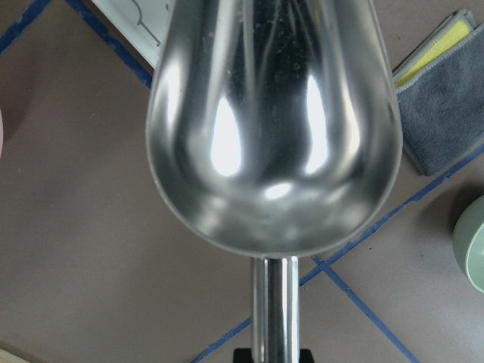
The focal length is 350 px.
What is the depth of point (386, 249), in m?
0.432
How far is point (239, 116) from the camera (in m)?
0.107
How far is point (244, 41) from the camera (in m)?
0.104
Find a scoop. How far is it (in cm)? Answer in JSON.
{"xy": [274, 130], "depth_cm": 10.6}
